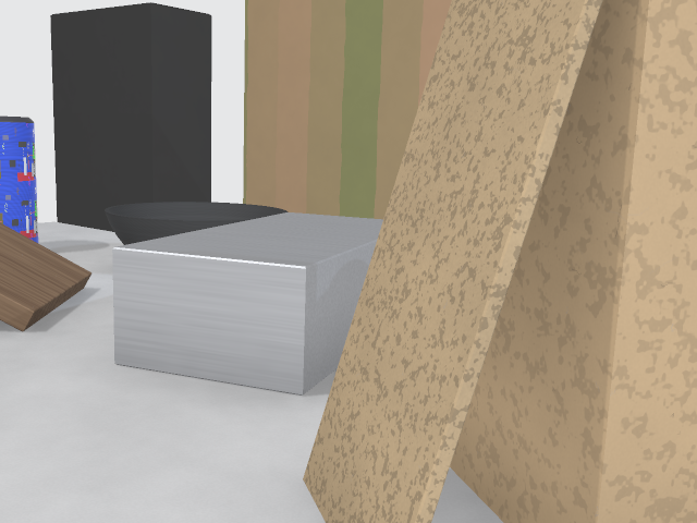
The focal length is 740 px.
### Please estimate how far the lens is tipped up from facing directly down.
~80°

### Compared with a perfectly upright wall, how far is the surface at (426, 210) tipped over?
~16°

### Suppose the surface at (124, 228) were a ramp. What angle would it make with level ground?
~66°

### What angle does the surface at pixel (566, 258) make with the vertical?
~0°

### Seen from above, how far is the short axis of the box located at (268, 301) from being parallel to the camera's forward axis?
~70°

